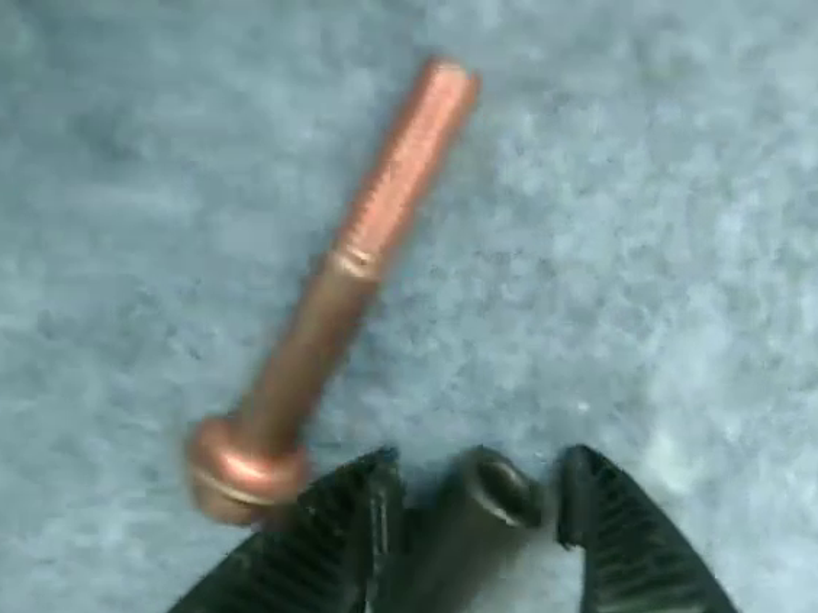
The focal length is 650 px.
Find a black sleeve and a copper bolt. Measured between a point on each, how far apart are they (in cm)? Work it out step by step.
Black sleeve: pixel (453, 557), depth ≈ 10.8 cm
Copper bolt: pixel (335, 276), depth ≈ 9.1 cm
Gap in the image plane ≈ 4.8 cm
Depth gap = 10.8 - 9.1 = 1.7 cm
Total distance = √(gap in the image plane² + depth gap²) = √(4.8² + 1.7²) = 5.1 cm
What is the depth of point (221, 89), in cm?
8.7
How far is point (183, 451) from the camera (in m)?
0.11
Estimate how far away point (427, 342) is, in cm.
10.5
